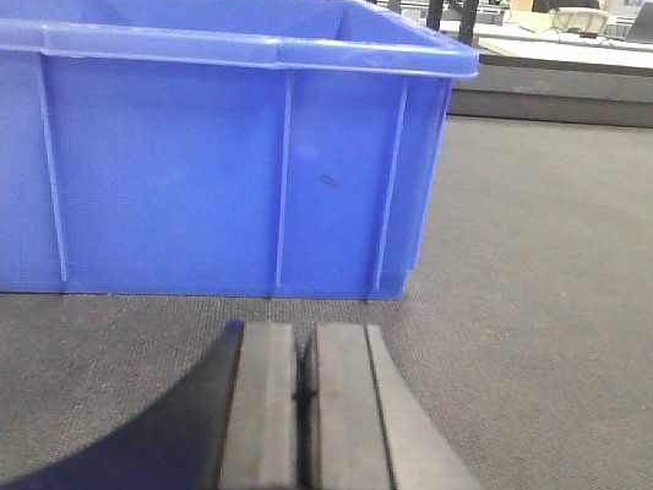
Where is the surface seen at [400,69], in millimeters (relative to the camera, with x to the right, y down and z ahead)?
(40, -97, 336)

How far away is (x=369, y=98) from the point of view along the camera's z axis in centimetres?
34.6

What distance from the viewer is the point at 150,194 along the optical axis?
0.352m

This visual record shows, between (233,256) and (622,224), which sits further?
(622,224)

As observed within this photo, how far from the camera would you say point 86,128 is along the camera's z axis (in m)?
0.327

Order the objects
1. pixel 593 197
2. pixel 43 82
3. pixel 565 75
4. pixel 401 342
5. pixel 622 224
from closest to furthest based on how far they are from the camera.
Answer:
pixel 43 82, pixel 401 342, pixel 622 224, pixel 593 197, pixel 565 75

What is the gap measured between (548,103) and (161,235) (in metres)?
0.788

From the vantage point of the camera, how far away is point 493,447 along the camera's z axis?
29.9cm

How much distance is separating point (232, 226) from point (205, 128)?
6.4cm

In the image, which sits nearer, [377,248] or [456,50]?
[456,50]

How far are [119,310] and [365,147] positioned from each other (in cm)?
18.0

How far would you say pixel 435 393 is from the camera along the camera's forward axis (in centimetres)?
33.1

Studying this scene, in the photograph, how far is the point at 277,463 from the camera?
74mm

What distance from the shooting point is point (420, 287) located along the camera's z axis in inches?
17.31

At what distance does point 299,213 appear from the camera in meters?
0.374

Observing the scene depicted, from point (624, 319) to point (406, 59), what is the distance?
24.4cm

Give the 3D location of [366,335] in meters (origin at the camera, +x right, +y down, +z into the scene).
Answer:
(0.008, 0.017, 0.115)

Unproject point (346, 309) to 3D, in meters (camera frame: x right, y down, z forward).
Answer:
(0.013, 0.042, 0.399)

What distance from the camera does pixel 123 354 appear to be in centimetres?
32.8

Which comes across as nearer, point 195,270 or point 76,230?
point 76,230

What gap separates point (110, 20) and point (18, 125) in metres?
0.398

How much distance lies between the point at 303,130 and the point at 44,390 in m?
0.195

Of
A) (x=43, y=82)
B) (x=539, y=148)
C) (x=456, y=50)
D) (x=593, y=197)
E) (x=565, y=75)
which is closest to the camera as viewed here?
(x=43, y=82)
